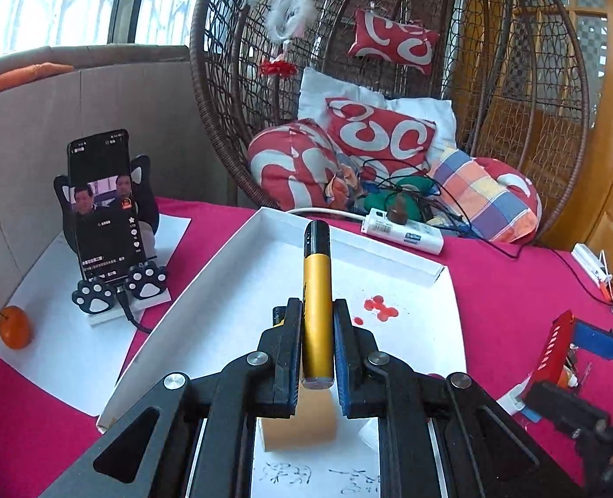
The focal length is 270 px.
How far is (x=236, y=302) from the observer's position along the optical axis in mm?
263

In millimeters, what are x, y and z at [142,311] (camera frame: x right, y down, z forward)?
(-166, 63, 230)

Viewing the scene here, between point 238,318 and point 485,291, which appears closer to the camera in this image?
point 238,318

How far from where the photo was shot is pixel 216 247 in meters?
0.329

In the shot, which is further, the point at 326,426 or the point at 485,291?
the point at 485,291

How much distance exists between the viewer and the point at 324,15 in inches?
25.11

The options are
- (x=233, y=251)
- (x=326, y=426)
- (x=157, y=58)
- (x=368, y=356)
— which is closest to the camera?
(x=368, y=356)

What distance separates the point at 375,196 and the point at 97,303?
0.530 meters

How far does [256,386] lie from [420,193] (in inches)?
27.12

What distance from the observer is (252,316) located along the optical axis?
253mm

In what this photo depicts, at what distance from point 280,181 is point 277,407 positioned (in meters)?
0.387

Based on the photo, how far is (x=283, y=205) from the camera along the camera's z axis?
0.428m

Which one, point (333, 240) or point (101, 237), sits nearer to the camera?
point (101, 237)

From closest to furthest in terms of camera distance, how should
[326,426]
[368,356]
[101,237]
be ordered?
1. [368,356]
2. [326,426]
3. [101,237]

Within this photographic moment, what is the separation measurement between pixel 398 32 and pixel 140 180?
0.902 m

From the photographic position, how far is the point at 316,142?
537mm

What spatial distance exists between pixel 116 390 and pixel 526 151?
1.001 meters

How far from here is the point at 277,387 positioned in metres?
0.072

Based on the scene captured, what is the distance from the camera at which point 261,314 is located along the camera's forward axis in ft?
0.841

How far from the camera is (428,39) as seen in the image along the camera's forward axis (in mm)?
645

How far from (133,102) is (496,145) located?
3.358 ft

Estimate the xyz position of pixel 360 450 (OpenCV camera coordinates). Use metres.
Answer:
(0.040, 0.157, 0.163)

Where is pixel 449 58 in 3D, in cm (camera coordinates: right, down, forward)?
(53.2, -71.6, 71.8)
